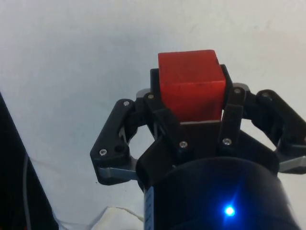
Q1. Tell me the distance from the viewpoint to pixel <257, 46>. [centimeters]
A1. About 40.9cm.

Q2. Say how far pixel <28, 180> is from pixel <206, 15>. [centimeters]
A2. The distance is about 48.0cm.

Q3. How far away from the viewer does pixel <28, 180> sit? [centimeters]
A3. Looks like 61.3cm.

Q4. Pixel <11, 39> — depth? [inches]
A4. The camera is 16.5in from pixel <11, 39>.

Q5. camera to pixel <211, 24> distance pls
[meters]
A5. Roughly 0.391m from the viewpoint.

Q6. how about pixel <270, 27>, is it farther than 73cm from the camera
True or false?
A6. False

